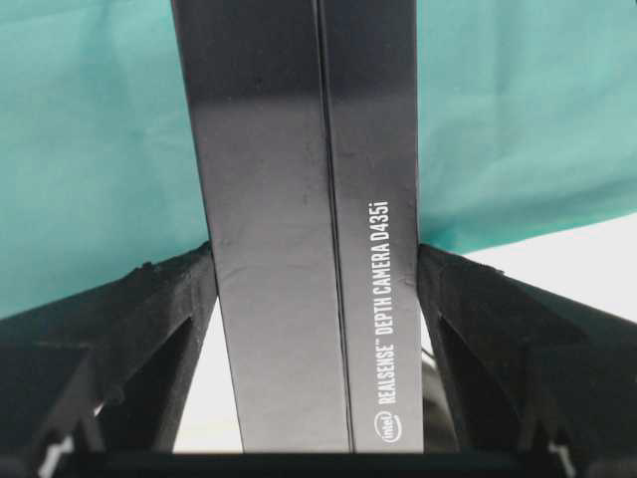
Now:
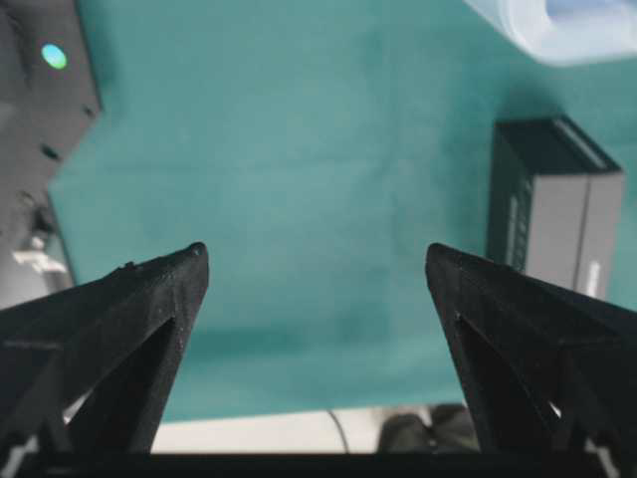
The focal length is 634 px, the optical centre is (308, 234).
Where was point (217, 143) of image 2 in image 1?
out of view
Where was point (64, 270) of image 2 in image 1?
out of view
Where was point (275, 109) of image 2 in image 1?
out of view
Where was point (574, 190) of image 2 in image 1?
out of view
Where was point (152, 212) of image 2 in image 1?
out of view
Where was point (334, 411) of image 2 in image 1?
hidden
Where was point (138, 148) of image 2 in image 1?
out of view
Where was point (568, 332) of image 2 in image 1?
on the gripper
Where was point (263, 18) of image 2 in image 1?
out of view
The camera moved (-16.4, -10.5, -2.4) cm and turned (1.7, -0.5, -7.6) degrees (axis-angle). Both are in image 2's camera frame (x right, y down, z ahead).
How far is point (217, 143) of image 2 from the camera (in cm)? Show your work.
Same point in image 1: out of view, so can't triangulate
Depth ≈ 42.1 cm
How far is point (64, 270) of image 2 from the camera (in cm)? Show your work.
Same point in image 1: out of view, so can't triangulate
Depth ≈ 45.7 cm
